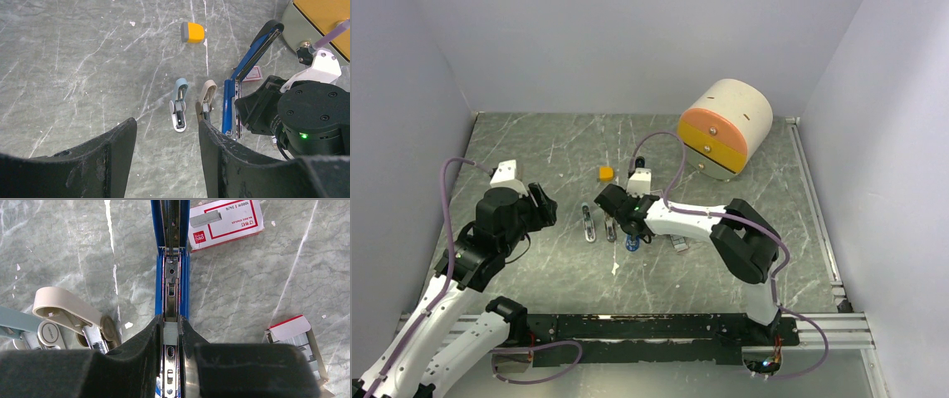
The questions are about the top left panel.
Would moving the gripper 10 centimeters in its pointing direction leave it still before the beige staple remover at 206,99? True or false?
true

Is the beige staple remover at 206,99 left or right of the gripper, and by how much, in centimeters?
right by 7.1 centimeters

